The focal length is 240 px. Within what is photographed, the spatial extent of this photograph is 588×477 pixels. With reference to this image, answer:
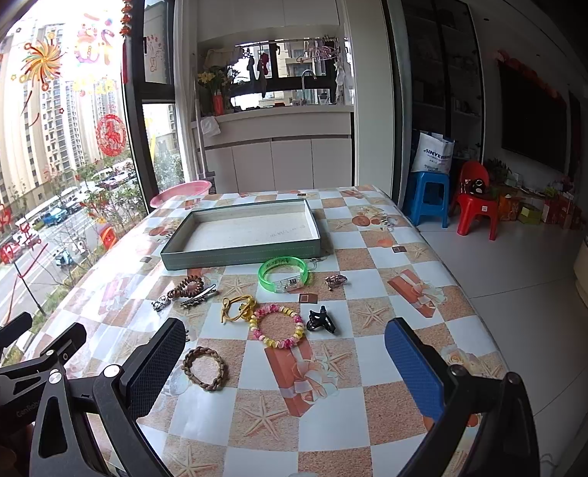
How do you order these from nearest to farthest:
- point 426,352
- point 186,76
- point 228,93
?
1. point 426,352
2. point 186,76
3. point 228,93

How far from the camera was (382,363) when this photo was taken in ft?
0.710

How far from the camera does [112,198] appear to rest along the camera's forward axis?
989 mm

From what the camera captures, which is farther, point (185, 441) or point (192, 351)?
point (192, 351)

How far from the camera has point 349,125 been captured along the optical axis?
1.495 metres

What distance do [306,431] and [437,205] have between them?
1889 millimetres

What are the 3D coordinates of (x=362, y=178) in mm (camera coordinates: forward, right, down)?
(1565, 476, -419)

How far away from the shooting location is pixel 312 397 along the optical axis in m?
0.190

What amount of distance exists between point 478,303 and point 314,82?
6.817ft

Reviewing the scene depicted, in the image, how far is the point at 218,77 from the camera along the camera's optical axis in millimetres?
1480

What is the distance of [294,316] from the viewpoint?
0.284 m

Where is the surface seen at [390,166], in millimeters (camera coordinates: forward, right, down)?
(1495, 670, -508)

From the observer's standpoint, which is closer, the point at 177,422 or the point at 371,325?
the point at 177,422

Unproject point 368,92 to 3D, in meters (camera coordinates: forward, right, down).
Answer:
(1.259, 0.487, -0.943)

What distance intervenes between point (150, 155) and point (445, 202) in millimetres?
2131

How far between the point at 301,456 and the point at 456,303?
0.906 feet

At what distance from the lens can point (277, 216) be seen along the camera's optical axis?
56.8 centimetres

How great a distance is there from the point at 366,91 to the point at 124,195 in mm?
1601

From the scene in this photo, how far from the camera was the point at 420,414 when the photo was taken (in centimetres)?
15.5

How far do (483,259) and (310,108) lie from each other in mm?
1579

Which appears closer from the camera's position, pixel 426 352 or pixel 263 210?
pixel 426 352

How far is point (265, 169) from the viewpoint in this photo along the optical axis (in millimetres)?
1689

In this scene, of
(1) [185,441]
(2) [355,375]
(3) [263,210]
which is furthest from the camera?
(3) [263,210]
